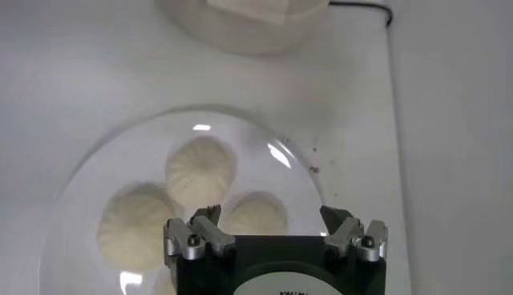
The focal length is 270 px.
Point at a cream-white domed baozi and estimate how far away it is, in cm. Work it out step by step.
Position in the image: (198, 169)
Edges: (167, 175), (231, 168)
Span in pixels = √((231 - 167)² + (175 - 168)²) = 64 px
Real span ≈ 7.5 cm
Depth = focal length · real span / span in pixels = 270 · 7.5 / 64 = 31.6 cm
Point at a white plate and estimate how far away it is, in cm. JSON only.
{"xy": [125, 162], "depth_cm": 30.7}
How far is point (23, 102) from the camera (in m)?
0.310
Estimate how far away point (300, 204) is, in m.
0.352
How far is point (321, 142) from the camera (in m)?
0.392
